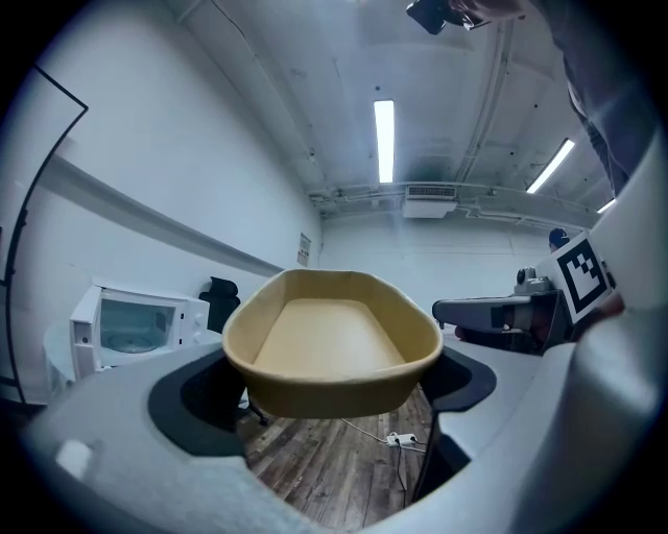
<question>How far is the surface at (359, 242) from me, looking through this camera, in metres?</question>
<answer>Around 3.4 m.</answer>
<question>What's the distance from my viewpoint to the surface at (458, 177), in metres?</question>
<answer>Roughly 2.2 m from the viewpoint.</answer>
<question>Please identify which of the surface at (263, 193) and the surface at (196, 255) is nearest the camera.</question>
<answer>The nearer one is the surface at (196, 255).</answer>
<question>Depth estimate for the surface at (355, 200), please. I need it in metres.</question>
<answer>Close to 3.0 m.</answer>
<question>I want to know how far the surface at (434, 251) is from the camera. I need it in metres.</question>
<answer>About 3.0 m from the camera.</answer>
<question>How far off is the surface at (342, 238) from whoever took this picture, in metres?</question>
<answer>The surface at (342, 238) sits about 3.5 m away.</answer>
